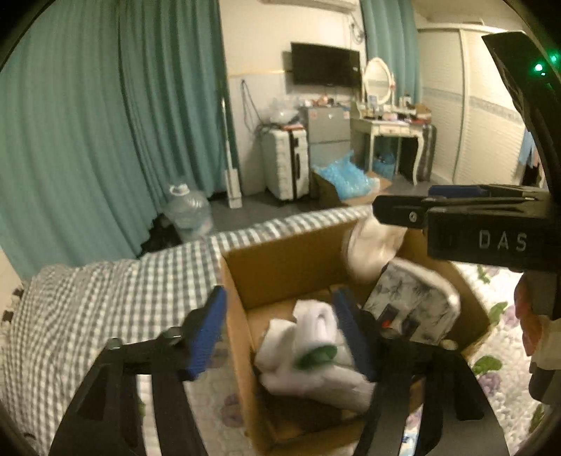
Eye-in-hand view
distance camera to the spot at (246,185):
194.8 centimetres
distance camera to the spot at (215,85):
140.6 centimetres
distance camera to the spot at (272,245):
24.8 centimetres
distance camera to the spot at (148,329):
24.1 centimetres
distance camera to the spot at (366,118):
161.5 centimetres
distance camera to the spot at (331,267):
29.3 centimetres
